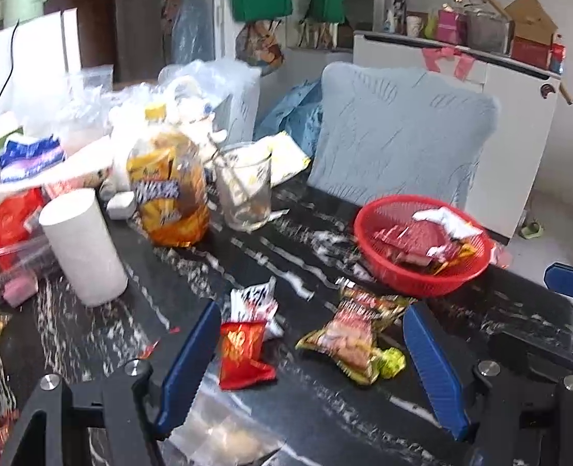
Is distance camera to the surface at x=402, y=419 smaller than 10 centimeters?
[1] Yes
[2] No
[2] No
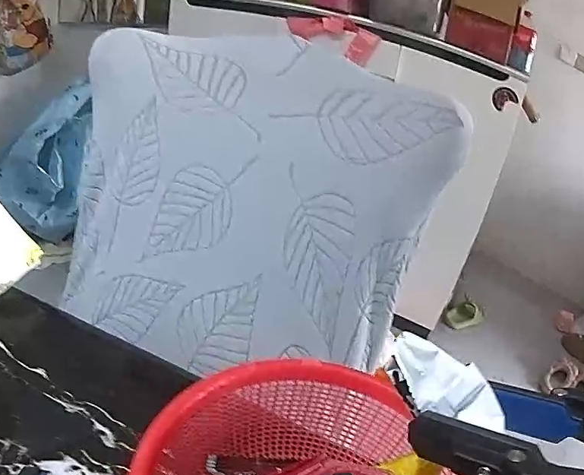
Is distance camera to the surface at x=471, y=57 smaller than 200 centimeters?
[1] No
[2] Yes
[2] Yes
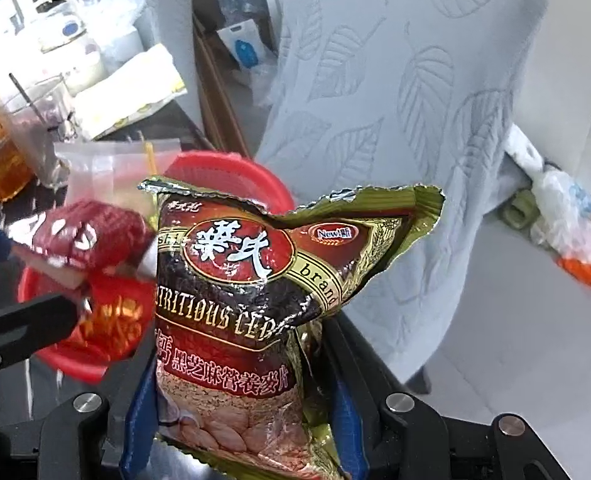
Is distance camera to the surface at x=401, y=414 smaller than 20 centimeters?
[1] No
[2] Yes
[2] Yes
